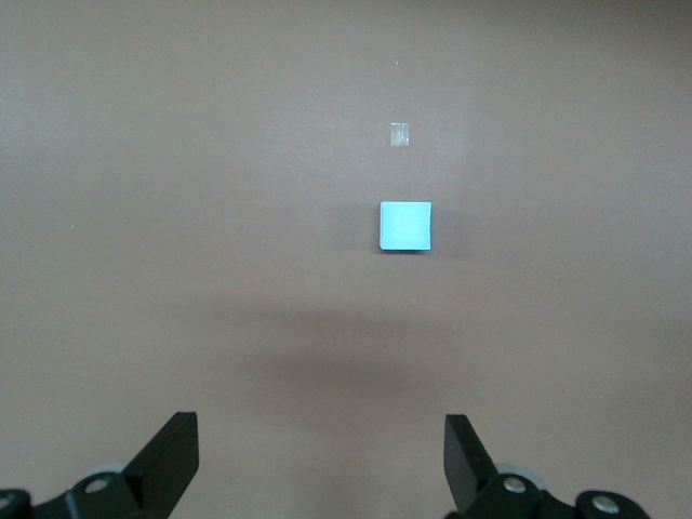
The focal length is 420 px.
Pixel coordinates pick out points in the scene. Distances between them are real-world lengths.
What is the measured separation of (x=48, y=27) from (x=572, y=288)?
81.0 centimetres

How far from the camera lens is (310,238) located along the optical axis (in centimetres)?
59.1

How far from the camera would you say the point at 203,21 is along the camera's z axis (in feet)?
1.843

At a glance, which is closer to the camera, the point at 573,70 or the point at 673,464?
the point at 573,70

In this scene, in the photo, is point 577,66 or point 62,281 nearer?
point 577,66

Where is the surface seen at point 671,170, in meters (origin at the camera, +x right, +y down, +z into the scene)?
(0.444, -0.129, 0.572)

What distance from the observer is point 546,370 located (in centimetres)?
60.6

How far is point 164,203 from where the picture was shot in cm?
59.0

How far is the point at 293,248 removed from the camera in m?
0.594

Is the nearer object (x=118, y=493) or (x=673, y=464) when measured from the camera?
(x=118, y=493)

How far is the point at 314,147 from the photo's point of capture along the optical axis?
0.578m

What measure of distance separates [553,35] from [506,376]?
47.5 cm

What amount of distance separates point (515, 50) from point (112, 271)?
640 mm

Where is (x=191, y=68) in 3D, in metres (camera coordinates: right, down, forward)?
(-0.215, -0.268, 0.569)

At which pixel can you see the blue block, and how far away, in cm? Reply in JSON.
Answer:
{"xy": [404, 227], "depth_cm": 53.3}

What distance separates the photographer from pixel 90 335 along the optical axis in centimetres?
61.3

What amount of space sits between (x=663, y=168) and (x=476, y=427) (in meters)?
0.449

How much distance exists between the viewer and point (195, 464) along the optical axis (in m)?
0.155
